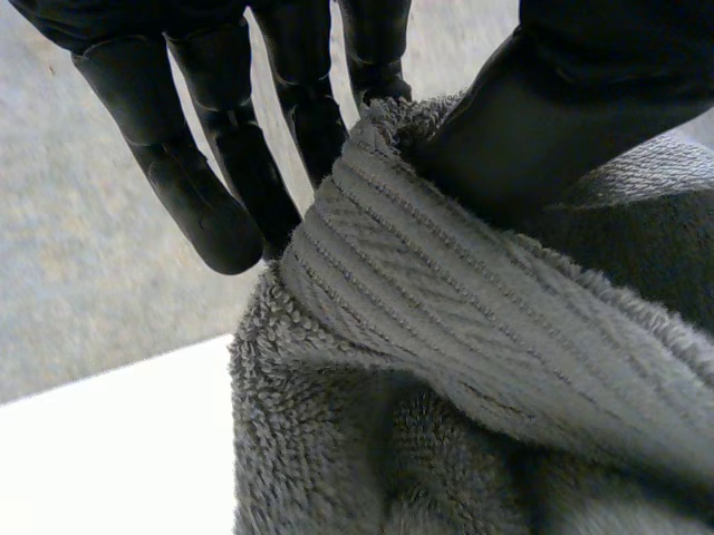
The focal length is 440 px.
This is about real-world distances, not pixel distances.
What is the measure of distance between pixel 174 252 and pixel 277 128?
223mm

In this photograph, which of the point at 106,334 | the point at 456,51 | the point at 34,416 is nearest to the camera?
the point at 34,416

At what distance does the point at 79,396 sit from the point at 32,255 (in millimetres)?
181

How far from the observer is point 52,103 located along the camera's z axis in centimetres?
51.5

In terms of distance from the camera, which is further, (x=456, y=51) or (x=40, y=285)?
(x=456, y=51)

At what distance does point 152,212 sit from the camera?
57.2 centimetres

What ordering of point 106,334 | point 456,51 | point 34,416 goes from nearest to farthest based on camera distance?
point 34,416 → point 106,334 → point 456,51

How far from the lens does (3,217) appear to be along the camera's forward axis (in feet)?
1.683

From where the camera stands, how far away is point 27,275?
53.0cm

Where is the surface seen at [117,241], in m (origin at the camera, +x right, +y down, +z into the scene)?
(-0.310, -0.039, 0.562)

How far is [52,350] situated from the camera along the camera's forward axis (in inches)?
21.73

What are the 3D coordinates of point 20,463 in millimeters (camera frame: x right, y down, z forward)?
(-303, 173, 390)

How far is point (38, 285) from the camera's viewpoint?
53.6cm

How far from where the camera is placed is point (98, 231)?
552 millimetres

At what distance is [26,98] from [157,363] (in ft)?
1.153

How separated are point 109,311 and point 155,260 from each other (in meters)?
0.088

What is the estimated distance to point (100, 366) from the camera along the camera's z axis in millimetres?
574

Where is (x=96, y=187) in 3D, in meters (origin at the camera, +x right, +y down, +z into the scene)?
(-0.327, -0.105, 0.544)

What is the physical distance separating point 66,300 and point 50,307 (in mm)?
19

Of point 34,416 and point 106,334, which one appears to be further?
point 106,334

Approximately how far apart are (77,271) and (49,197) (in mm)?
94

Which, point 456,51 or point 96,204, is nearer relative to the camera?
point 96,204

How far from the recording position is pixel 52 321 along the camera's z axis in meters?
0.547
